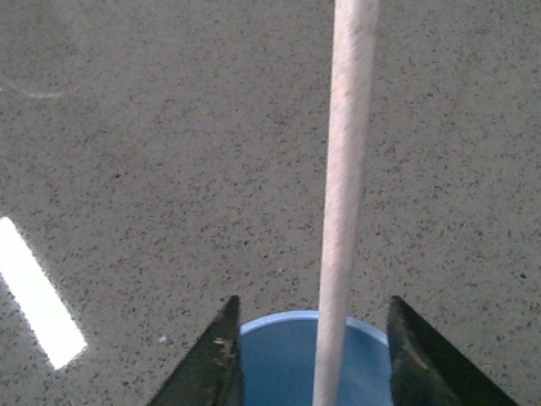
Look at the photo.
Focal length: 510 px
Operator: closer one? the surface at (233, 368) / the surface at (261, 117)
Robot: The surface at (233, 368).
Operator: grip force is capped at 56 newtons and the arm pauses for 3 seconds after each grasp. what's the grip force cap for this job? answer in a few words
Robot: 56 newtons
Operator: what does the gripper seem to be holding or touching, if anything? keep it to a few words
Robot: looks like a round blue container
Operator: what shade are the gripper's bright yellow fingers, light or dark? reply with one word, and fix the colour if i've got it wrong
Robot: black
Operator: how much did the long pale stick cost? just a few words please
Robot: can't tell from a photo
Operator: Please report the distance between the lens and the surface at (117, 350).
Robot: About 272 mm.
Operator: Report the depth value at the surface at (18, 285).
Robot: About 313 mm.
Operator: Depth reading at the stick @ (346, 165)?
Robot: About 78 mm.
